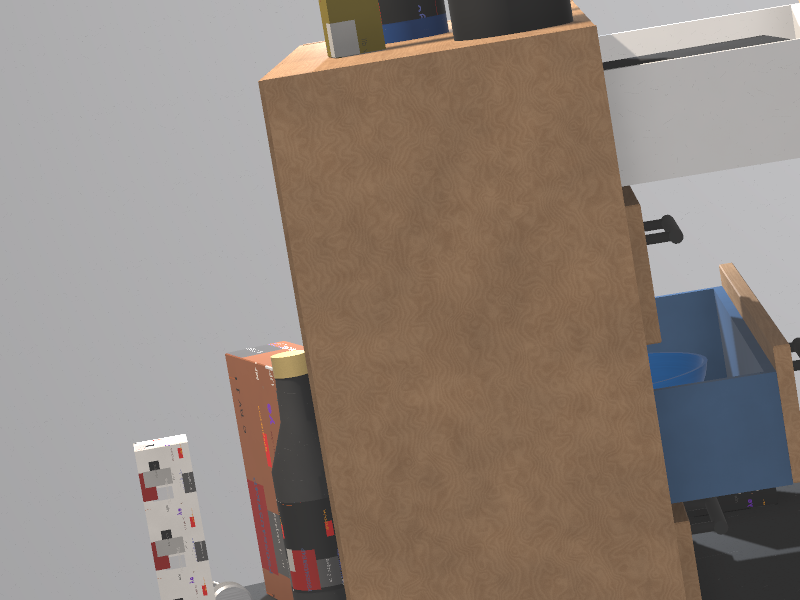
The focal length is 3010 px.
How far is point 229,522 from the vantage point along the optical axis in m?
6.72

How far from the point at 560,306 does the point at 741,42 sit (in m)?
0.44

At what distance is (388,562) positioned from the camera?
211.5cm

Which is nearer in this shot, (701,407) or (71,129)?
(701,407)

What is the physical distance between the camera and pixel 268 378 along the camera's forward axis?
8.164 feet

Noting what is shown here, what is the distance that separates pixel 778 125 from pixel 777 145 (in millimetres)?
14

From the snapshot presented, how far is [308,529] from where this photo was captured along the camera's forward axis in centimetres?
241.5

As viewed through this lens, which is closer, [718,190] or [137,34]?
[718,190]

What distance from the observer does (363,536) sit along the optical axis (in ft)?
6.93

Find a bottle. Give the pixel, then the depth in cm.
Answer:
(303,487), 241.0 cm

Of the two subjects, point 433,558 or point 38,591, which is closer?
point 433,558

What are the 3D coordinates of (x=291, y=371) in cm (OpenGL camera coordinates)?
(-8.7, -5.7, -241.3)

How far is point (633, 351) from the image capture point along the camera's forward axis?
2.09 meters

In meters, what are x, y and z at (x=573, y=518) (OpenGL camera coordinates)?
(0.121, -0.153, -2.108)

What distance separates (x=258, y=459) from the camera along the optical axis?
2568 millimetres

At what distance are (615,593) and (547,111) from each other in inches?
13.47

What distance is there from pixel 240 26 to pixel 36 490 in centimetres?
126.5

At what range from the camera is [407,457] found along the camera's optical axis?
2.10 metres
